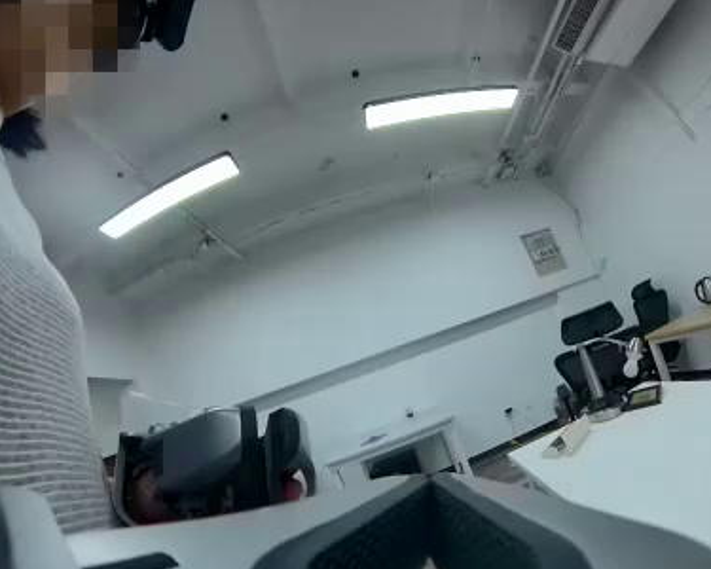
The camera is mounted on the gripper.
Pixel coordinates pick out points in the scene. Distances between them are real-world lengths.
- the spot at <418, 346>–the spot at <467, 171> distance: 2.1 m
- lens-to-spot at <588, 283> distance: 2.7 m
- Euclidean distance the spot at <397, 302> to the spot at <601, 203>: 2.6 m
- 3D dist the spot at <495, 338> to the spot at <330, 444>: 2.1 m
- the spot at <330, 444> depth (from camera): 2.8 m
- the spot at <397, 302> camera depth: 3.0 m
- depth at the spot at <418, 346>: 2.9 m
